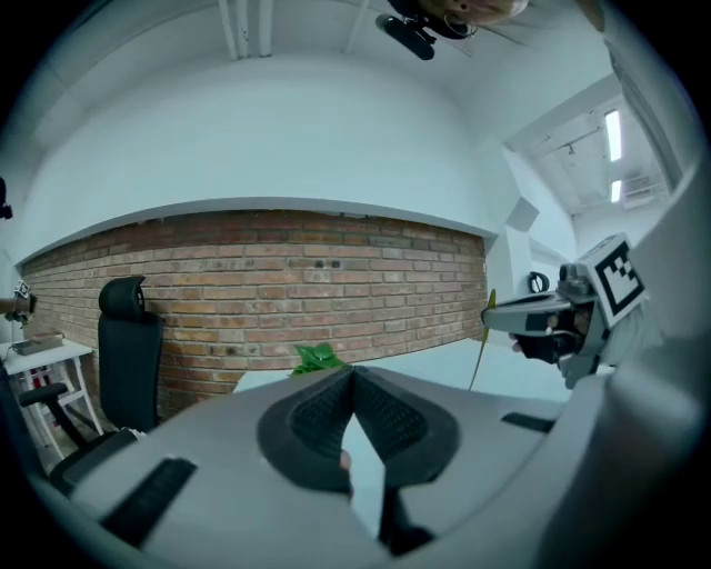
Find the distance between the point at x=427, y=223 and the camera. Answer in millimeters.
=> 864 mm.
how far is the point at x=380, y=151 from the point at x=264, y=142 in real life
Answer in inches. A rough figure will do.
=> 20 in.
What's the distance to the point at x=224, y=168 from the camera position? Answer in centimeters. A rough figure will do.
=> 46 cm.
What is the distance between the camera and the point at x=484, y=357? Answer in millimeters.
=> 599 mm.
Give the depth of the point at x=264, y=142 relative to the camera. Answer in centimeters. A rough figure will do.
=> 51 cm.
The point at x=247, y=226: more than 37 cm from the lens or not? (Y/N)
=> Y.
